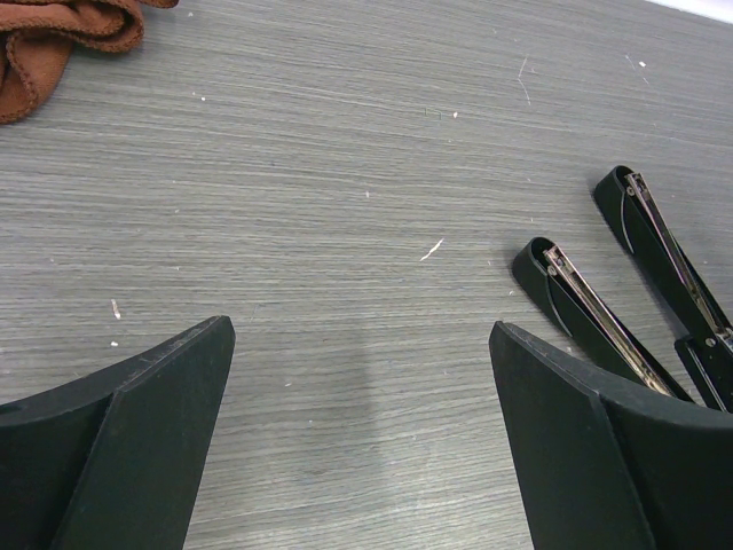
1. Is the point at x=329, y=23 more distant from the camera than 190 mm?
yes
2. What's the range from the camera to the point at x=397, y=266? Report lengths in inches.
11.1 in, roughly.
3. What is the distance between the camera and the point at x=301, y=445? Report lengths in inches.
8.9 in, roughly.
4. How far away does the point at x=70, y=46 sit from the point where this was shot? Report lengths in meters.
Looks like 0.262 m.
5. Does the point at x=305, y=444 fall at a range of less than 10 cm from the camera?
no
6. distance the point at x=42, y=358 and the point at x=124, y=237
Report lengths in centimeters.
roughly 7.0 cm
